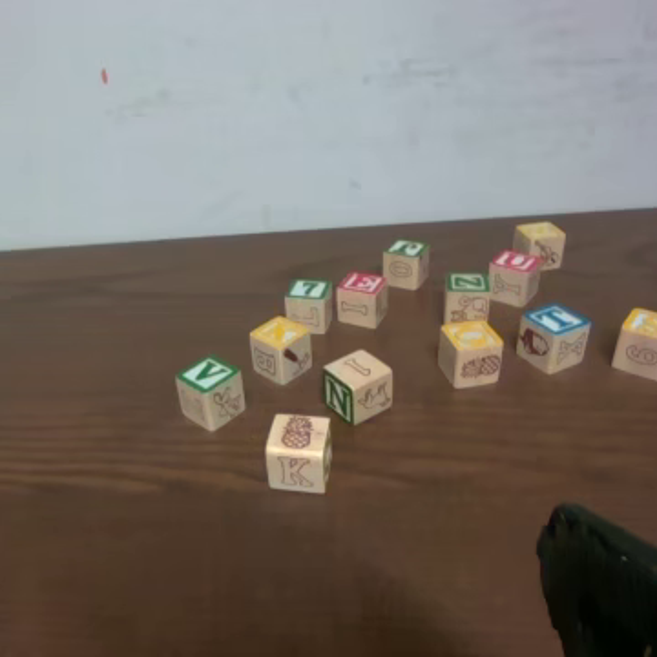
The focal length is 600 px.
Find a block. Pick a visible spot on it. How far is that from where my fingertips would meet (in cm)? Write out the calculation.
Where the fingertips would meet: pixel (242, 538), depth ≈ 9.5 cm
Block: pixel (360, 380), depth ≈ 34.3 cm
Forward = object depth - fingertip depth = 34.3 - 9.5 = 24.8 cm
Right of the fingertips ≈ 6.5 cm
Down from the fingertips ≈ -0.4 cm
Straight-line distance = √(forward² + right² + down²) = √(24.8² + 6.5² + (-0.4)²) = 25.6 cm
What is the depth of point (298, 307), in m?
0.436
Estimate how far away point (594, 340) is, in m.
0.402
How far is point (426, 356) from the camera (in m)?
0.406
